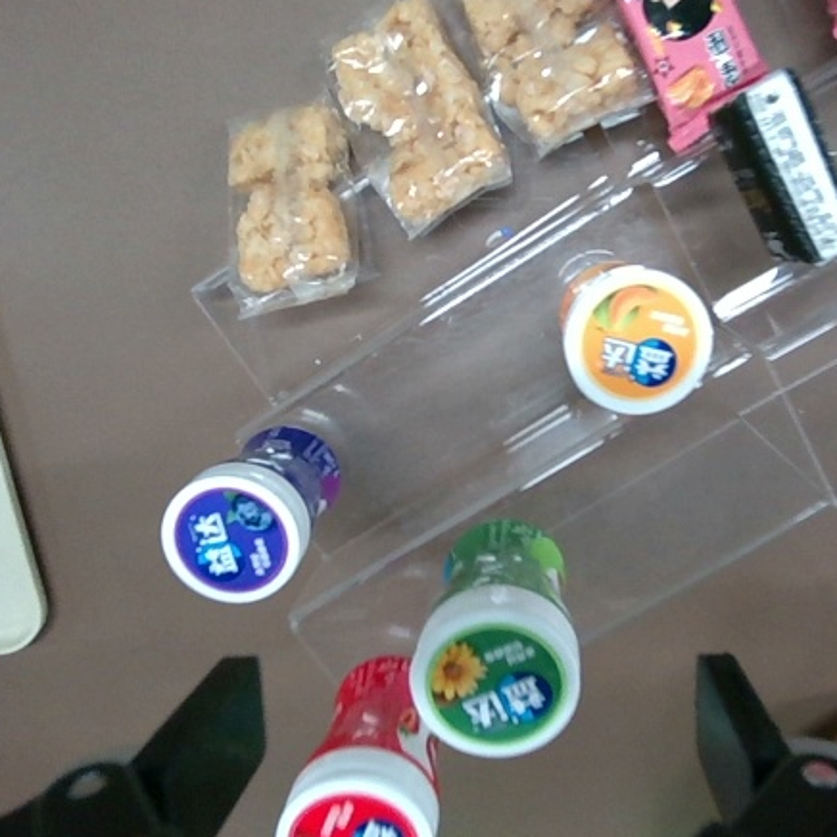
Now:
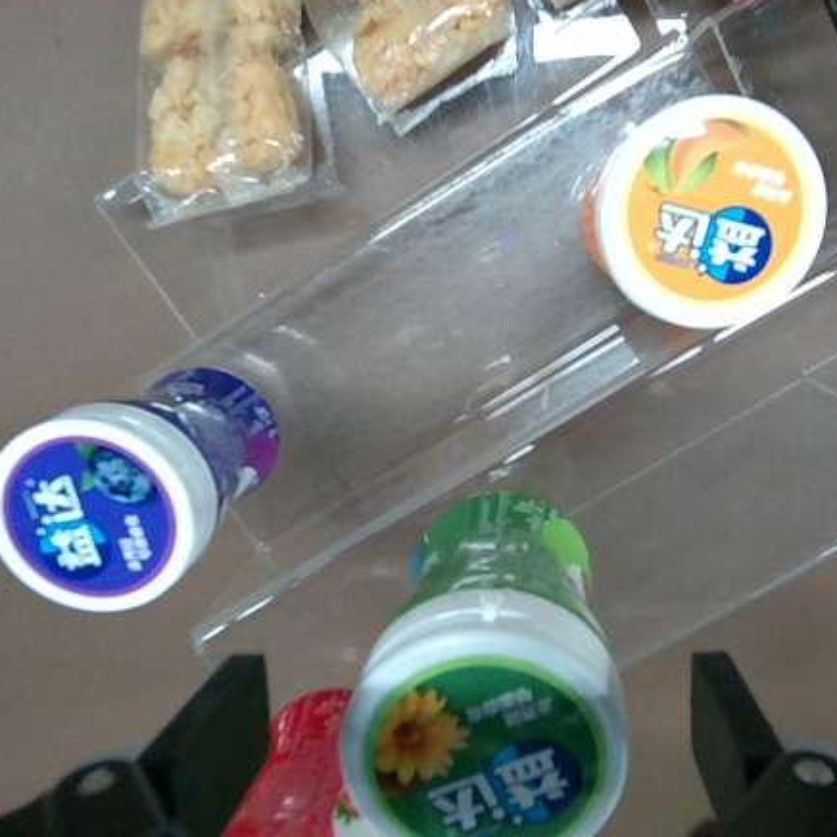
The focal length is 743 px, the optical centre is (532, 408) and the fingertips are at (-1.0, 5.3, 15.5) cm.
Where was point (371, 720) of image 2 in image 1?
[430, 661]
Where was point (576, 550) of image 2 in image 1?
[554, 558]
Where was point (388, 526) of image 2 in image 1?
[424, 543]
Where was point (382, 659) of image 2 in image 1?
[433, 627]
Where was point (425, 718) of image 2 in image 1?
[461, 660]
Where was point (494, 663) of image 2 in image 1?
[501, 628]
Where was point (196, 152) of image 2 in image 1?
[274, 263]
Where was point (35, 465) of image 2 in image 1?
[197, 506]
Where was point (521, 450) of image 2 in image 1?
[516, 488]
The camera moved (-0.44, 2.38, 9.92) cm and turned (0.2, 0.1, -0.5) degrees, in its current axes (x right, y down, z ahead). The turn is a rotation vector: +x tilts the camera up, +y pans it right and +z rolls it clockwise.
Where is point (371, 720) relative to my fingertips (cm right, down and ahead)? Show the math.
Same point in image 1: (430, 661)
Lens distortion: small
Corrected for the turn = (430, 661) rotated by (-0.2, -0.1, 0.5) degrees = (426, 663)
Parallax in y = 663 - 720 = -57 px
Pixels from centre = 663 - 408 = 255 px
Depth = (focal length * move down - pixels from centre * move ahead) / parallax = (743 * 2.38 - 255 * 9.92) / (-57) = (1768.34 - 2529.6) / (-57) = -761.26 / (-57) = 13.4 cm
Right of the camera = (x - centre x) * depth / focal length = (371 - 532) * 13.4 / 743 = -2.9 cm
Down from the camera = (y - centre y) * depth / focal length = (720 - 408) * 13.4 / 743 = 5.6 cm
Offset = (right, down, depth) - fingertips = (-2.9, 5.6, 13.4) - (-1.0, 5.3, 15.5) = (-1.9, 0.3, -2.1) cm
Would closing now pinch that exact spot? yes
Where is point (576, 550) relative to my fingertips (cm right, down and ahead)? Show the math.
Same point in image 1: (554, 558)
Lens distortion: small
Corrected for the turn = (554, 558) rotated by (-0.2, -0.1, 0.5) degrees = (551, 561)
Parallax in x = 551 - 576 = -25 px
Pixels from centre = 551 - 532 = 19 px
Depth = (focal length * move right - pixels from centre * move ahead) / parallax = (743 * (-0.44) - 19 * 9.92) / (-25) = (-326.92 - 188.48) / (-25) = -515.4 / (-25) = 20.6 cm
Right of the camera = (x - centre x) * depth / focal length = (576 - 532) * 20.6 / 743 = 1.2 cm
Down from the camera = (y - centre y) * depth / focal length = (550 - 408) * 20.6 / 743 = 3.9 cm
Offset = (right, down, depth) - fingertips = (1.2, 3.9, 20.6) - (-1.0, 5.3, 15.5) = (2.2, -1.4, 5.1) cm
Would closing now pinch that exact spot? no
